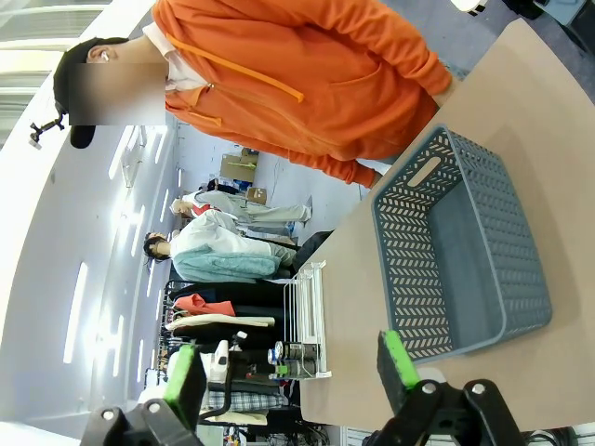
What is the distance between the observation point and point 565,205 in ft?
1.250

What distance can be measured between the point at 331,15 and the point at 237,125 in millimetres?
321

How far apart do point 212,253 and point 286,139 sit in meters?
1.280

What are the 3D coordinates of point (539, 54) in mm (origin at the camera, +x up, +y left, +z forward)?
(311, -429, 414)

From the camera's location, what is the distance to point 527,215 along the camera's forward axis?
461mm

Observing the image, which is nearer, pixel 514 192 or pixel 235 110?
pixel 514 192

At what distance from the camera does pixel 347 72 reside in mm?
603

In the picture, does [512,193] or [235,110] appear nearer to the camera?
[512,193]

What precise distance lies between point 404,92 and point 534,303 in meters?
0.500

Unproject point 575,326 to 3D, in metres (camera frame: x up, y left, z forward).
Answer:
(-0.127, -0.384, 0.333)

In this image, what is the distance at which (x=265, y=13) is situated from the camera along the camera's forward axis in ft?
1.674

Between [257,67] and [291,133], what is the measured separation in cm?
18.2

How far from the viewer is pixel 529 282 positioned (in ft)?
1.276

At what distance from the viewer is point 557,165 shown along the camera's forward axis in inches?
15.73

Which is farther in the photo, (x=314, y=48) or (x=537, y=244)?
(x=314, y=48)

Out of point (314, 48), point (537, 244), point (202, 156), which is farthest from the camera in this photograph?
point (202, 156)

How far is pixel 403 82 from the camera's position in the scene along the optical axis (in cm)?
64.8

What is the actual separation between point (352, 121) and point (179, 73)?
37.3 centimetres

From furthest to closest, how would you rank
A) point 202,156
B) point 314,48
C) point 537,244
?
point 202,156, point 314,48, point 537,244

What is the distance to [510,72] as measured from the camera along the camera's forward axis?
1.633 feet

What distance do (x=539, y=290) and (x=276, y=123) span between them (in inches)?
23.17

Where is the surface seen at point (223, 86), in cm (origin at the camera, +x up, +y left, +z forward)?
(28.7, 13.5, 61.3)

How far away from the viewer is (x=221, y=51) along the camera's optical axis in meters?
0.553
